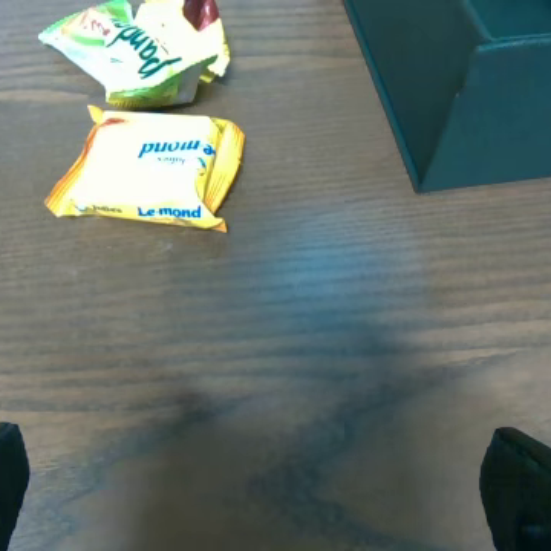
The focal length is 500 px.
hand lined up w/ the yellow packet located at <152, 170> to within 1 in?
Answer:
no
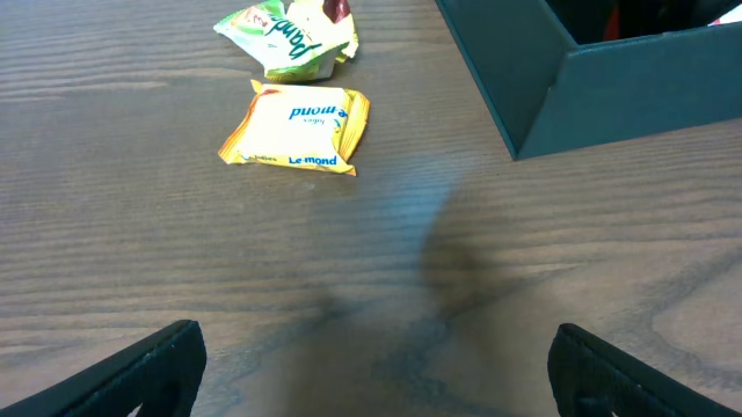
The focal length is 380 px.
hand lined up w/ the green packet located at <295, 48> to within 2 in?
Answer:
no
